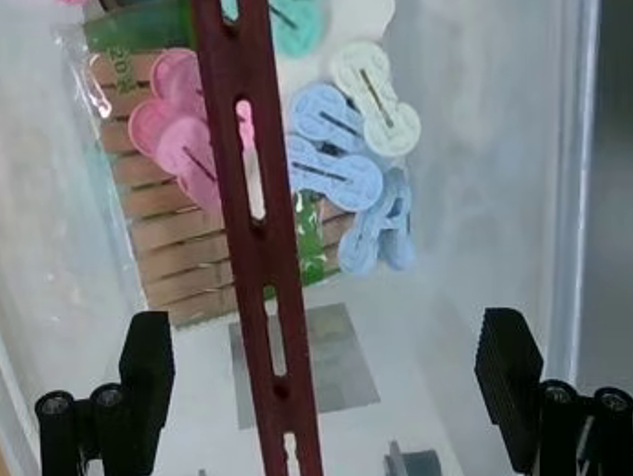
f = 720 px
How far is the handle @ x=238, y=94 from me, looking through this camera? 17.5 cm
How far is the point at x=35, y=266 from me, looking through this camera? 36.4 cm
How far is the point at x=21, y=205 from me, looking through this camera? 34.9 cm
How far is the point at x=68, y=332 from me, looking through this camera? 38.0 cm
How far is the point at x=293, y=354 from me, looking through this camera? 20.5 cm
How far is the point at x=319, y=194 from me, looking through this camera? 33.7 cm
